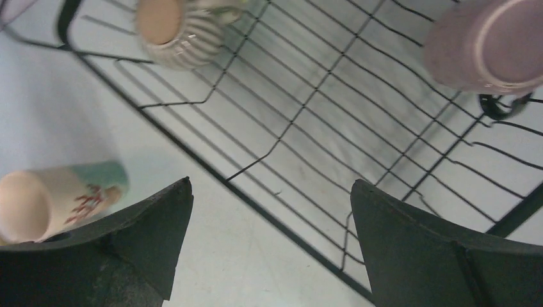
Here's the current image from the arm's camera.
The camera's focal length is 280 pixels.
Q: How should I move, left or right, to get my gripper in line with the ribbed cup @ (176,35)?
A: left
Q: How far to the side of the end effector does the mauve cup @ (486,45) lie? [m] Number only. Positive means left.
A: -0.17
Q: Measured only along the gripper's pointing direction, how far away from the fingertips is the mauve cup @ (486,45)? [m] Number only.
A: 0.12
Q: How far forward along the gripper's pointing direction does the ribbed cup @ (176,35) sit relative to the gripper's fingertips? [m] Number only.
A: 0.21
